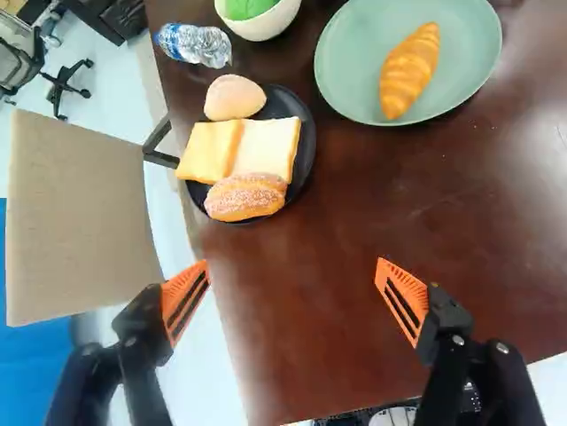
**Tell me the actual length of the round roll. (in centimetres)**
9.8

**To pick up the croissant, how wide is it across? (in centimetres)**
6.8

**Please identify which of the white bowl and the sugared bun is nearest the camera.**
sugared bun

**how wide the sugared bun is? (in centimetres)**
6.1

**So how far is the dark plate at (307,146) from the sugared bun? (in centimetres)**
13.4

